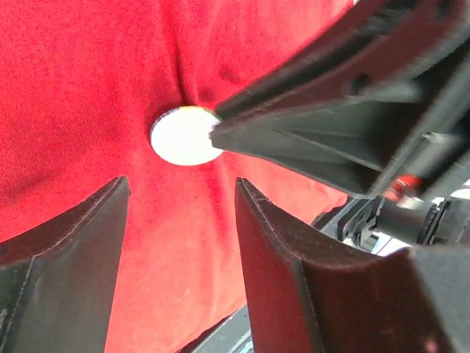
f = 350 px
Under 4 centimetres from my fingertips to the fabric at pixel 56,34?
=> no
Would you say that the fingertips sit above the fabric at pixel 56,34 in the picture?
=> no
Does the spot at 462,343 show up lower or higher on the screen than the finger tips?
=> lower
